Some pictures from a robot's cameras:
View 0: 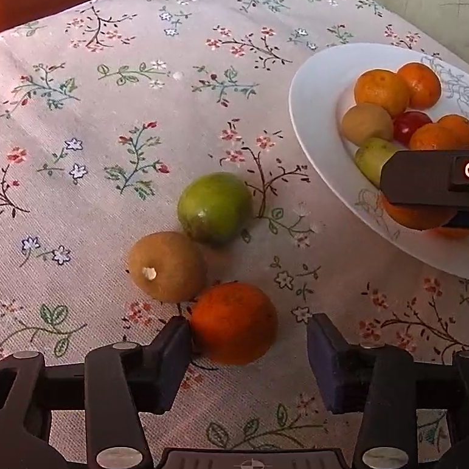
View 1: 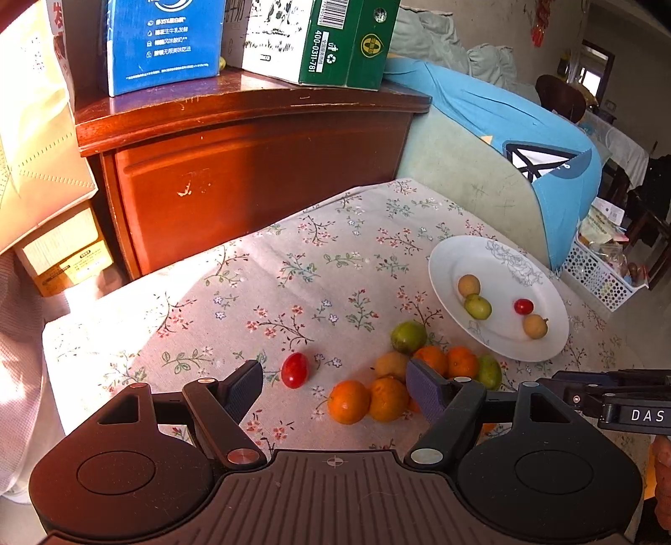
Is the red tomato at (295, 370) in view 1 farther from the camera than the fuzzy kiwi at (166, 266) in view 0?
yes

